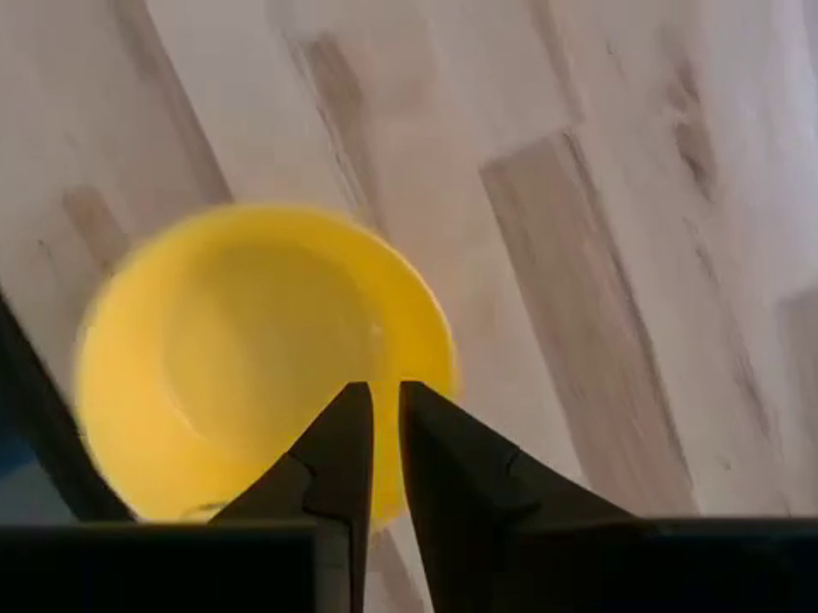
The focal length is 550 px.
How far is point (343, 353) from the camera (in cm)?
22.1
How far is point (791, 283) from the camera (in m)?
0.23
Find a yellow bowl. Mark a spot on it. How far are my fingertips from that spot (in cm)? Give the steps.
Where the fingertips would meet: at (385, 402), depth ≈ 10.9 cm
Yellow bowl: at (244, 348), depth ≈ 21.9 cm
Forward = object depth - fingertip depth = 21.9 - 10.9 = 11.0 cm
Right of the fingertips ≈ -4.5 cm
Down from the fingertips ≈ -0.3 cm
Straight-line distance = √(forward² + right² + down²) = √(11.0² + (-4.5)² + (-0.3)²) = 11.9 cm
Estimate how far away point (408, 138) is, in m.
0.21
